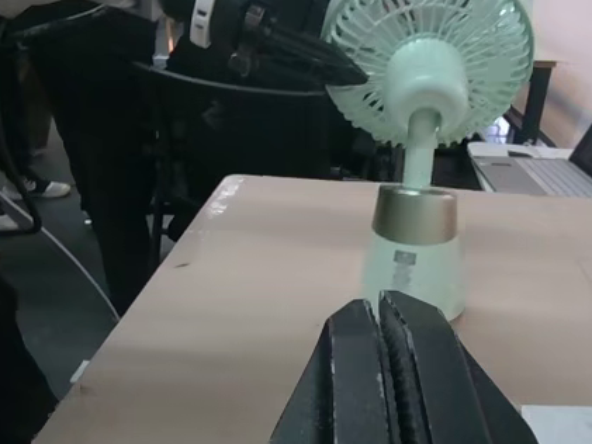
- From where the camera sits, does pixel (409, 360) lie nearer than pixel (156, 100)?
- Yes.
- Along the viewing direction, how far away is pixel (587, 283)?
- Close to 19.4 inches.
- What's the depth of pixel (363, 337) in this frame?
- About 3.0 inches.
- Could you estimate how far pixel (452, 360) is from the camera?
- Its depth is about 2.8 inches.
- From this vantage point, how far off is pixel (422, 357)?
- The camera is 2.8 inches from pixel (422, 357).
